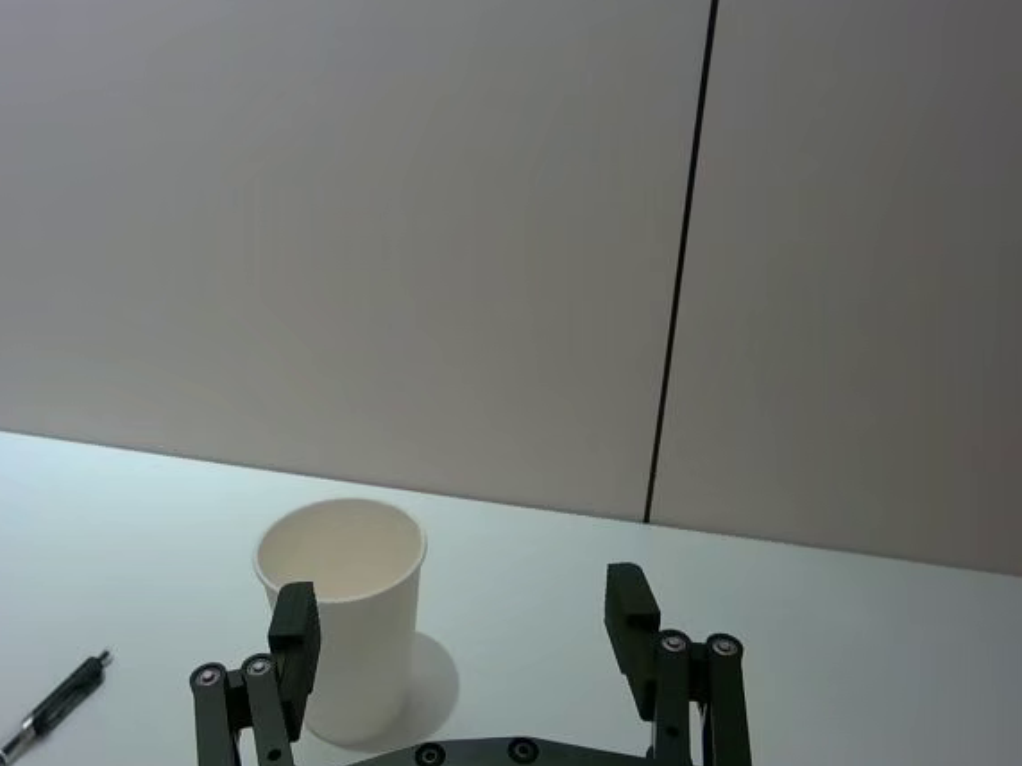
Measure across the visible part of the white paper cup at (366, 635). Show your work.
Real size ≈ 13.1 cm
Endpoints: (323, 501), (394, 719)
Size in the image = √((394 − 323)² + (719 − 501)²) = 229 px
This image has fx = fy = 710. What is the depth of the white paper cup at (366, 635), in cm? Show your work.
Depth = focal length × real size ÷ size in the image = 710 × 13.1 ÷ 229 = 40.6 cm
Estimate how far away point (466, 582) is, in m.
0.505
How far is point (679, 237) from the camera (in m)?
0.455
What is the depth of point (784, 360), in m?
0.469
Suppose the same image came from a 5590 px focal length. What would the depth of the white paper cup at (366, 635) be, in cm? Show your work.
Depth = focal length × real size ÷ size in the image = 5590 × 13.1 ÷ 229 = 319.8 cm
